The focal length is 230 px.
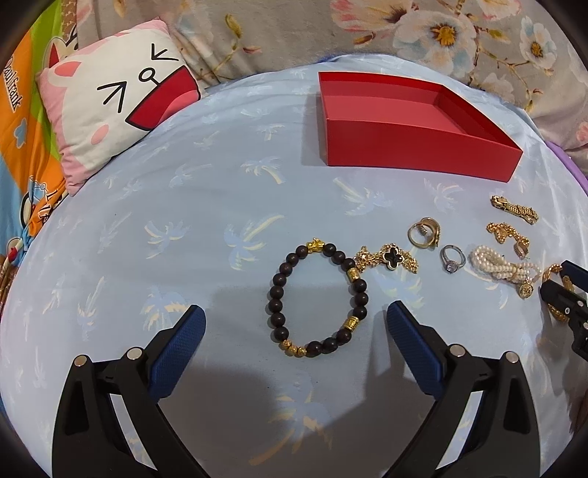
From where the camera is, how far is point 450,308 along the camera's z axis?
0.11 metres

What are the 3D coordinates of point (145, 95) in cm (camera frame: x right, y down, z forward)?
(-28.1, -27.1, 29.3)

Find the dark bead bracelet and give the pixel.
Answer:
(318, 300)

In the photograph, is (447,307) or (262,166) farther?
(262,166)

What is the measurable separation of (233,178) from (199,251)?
0.09 metres

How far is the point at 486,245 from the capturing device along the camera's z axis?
13.4cm

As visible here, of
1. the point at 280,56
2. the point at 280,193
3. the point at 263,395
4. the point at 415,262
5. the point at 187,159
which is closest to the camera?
the point at 263,395

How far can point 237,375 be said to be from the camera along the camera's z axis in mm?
100

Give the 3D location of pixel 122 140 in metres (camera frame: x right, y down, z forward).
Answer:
(-0.317, -0.181, 0.299)

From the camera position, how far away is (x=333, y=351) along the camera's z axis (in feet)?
0.34

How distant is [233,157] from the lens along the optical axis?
0.23 m

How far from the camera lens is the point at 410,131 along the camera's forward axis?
6.44 inches

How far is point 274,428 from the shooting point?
0.08 m

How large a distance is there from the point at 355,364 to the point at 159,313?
0.405 ft

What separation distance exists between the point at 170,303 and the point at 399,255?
0.15m

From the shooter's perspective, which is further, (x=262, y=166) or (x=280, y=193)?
(x=262, y=166)

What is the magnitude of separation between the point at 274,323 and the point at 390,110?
1.146 feet

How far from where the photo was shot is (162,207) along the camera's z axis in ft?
0.63
